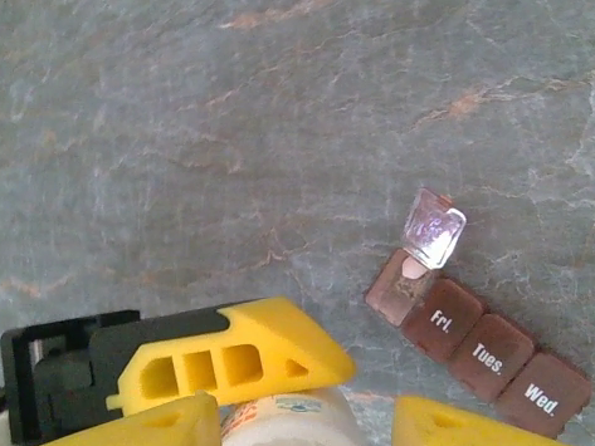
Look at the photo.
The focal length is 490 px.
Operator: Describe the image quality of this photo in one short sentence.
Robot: The image is a little soft and grainy, with a bright glare on the clear open lid.
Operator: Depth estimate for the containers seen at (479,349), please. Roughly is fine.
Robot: 24 cm.
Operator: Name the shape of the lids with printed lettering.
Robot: Squarish with rounded corners
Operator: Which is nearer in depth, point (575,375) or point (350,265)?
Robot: Point (575,375).
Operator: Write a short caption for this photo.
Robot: Robot gripper near a weekly pill organizer
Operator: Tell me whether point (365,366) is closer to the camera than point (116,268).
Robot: Yes.
